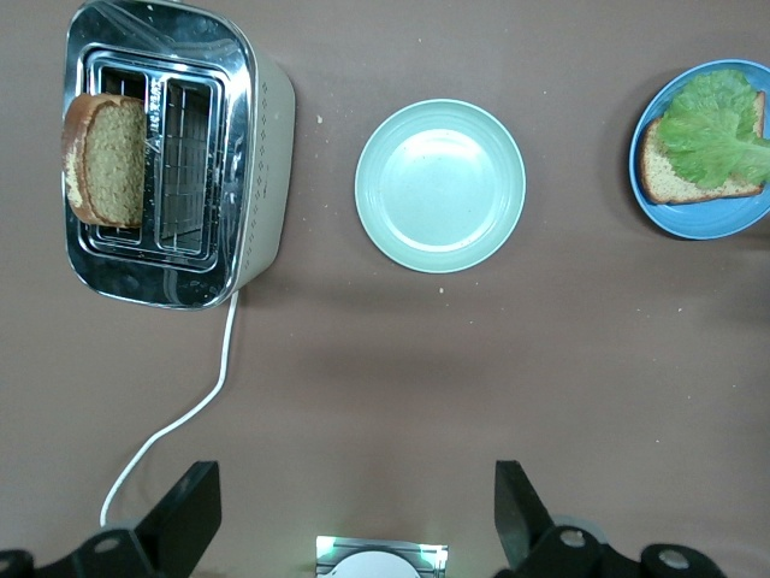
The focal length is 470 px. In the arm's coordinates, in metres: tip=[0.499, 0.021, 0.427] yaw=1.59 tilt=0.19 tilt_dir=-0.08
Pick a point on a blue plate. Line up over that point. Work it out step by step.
Blue plate: at (439, 175)
Spot straight below the gripper: (386, 252)
Offset right in the image ≈ 0.065 m
Offset up in the image ≈ 0.090 m
Image right, in the arm's axes = (cos(yaw), sin(yaw)) = (cos(1.59), sin(1.59)) = (-0.019, 1.000)
Image up, in the arm's axes = (-sin(yaw), cos(yaw)) = (-1.000, -0.019)
Move = offset right · image right + offset up · image up = 0.065 · (-0.019, 1.000) + 0.090 · (-1.000, -0.019) = (-0.091, 0.063) m
New position = tip + move = (0.499, 0.021) + (-0.091, 0.063) = (0.408, 0.084) m
Distance to move = √((-0.091)² + 0.063²) = 0.111 m
Lined up before moving (within 0.02 m)? 0.111 ≥ 0.02, so no
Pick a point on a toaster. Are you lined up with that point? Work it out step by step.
Toaster: at (218, 99)
Spot straight below the gripper: (386, 252)
Offset right in the image ≈ -0.128 m
Offset up in the image ≈ 0.156 m
Image right, in the arm's axes = (cos(yaw), sin(yaw)) = (cos(1.59), sin(1.59)) = (-0.019, 1.000)
Image up, in the arm's axes = (-sin(yaw), cos(yaw)) = (-1.000, -0.019)
Move = offset right · image right + offset up · image up = -0.128 · (-0.019, 1.000) + 0.156 · (-1.000, -0.019) = (-0.154, -0.131) m
New position = tip + move = (0.499, 0.021) + (-0.154, -0.131) = (0.345, -0.110) m
Distance to move = √((-0.154)² + (-0.131)²) = 0.202 m
Lined up (within 0.02 m)? 0.202 ≥ 0.02, so no
